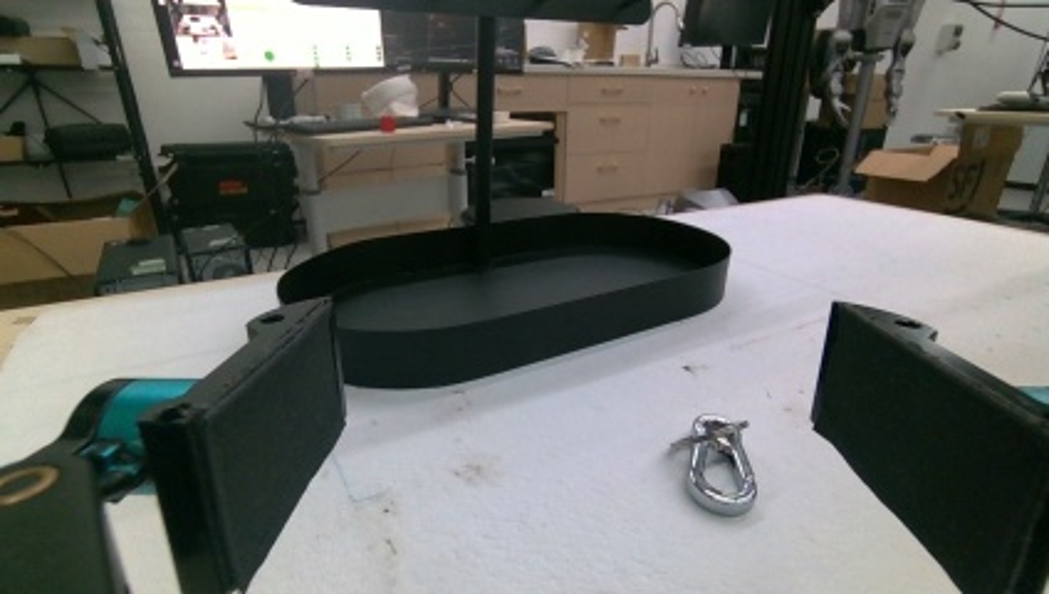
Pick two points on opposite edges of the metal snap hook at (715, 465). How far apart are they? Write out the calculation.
True size ≈ 2.4 cm
Edge pixels: (686, 470), (750, 461)
Size in the image = √((750 − 686)² + (470 − 461)²) = 65 px
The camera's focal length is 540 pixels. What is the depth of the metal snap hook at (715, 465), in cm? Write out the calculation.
Distance from the camera = focal length × true size ÷ size in the image = 540 × 2.4 ÷ 65 = 19.9 cm
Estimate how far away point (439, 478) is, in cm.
19.3
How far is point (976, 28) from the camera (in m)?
3.496
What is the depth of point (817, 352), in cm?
28.2
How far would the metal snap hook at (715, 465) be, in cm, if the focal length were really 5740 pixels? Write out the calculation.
Distance from the camera = focal length × true size ÷ size in the image = 5740 × 2.4 ÷ 65 = 211.9 cm
